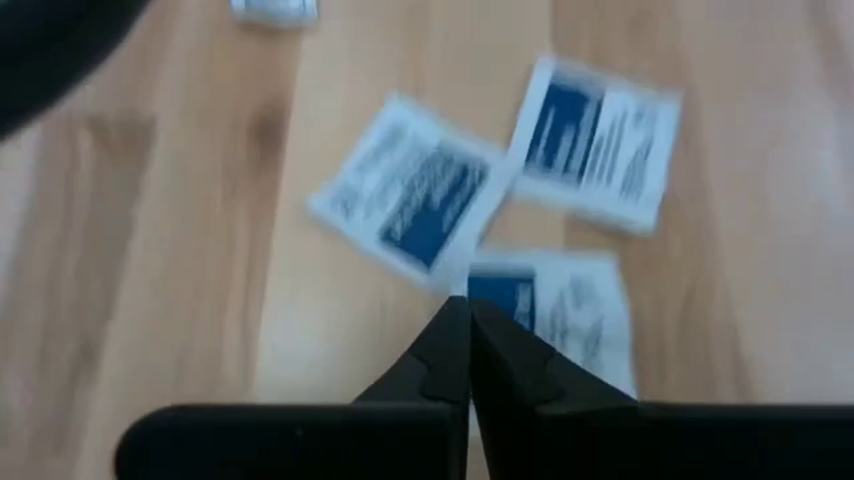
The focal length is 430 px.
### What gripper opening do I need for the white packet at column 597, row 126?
4.8 centimeters

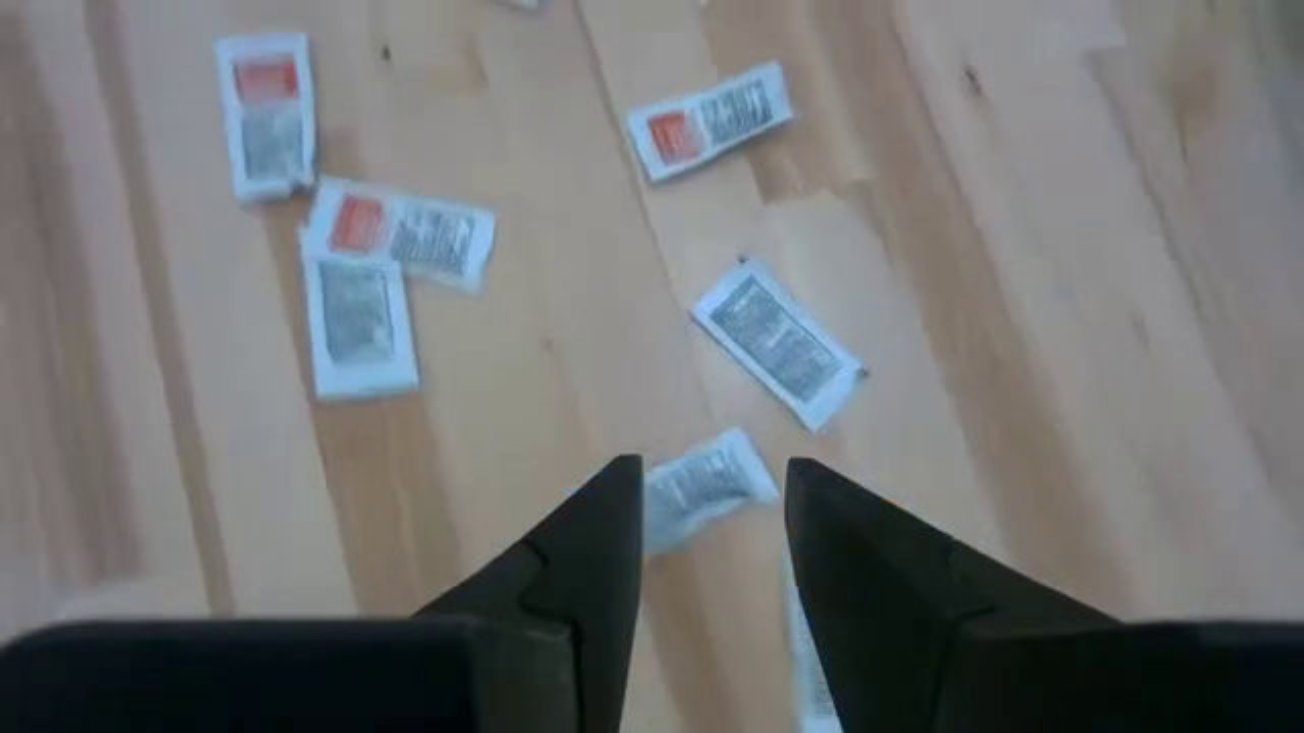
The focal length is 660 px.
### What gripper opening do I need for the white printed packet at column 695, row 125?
2.5 centimeters

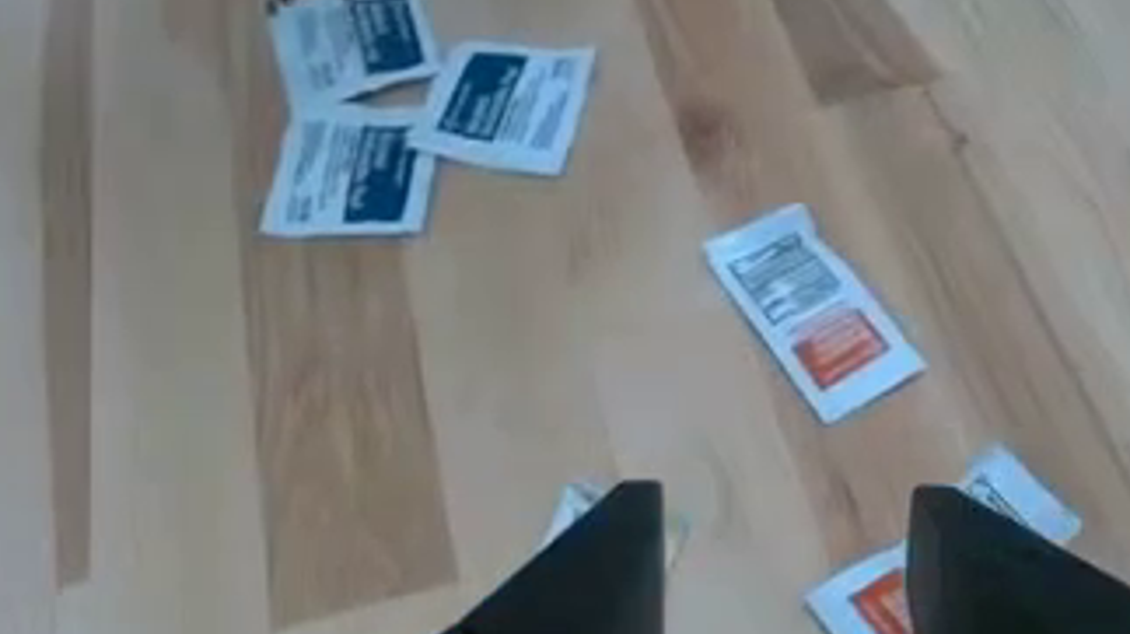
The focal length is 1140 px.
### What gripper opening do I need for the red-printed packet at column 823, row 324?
3.0 centimeters

